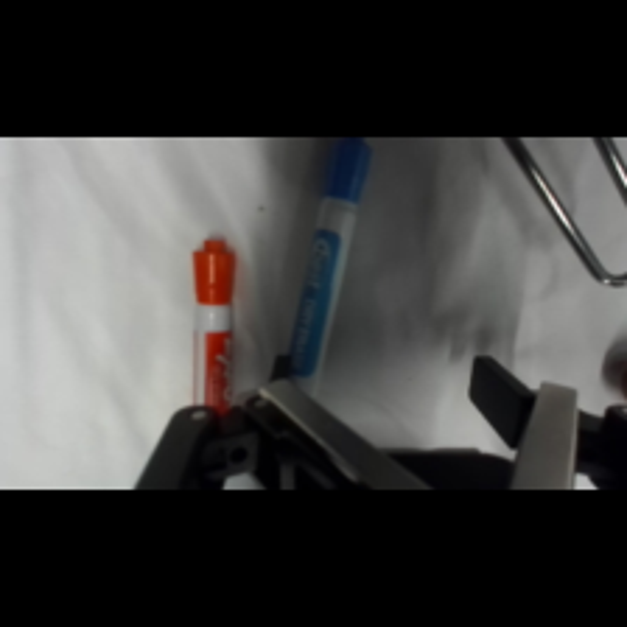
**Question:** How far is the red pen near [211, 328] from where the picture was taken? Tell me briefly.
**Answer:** Relative to the camera, the red pen near [211, 328] sits at a depth of 0.156 metres.

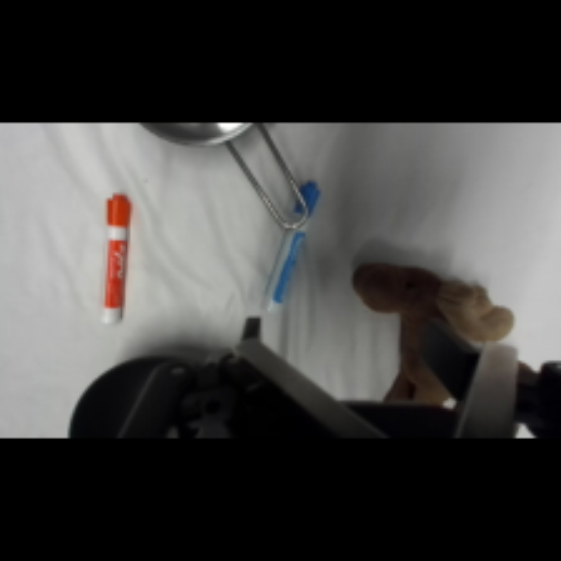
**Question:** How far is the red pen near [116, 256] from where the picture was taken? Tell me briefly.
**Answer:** Relative to the camera, the red pen near [116, 256] sits at a depth of 0.281 metres.

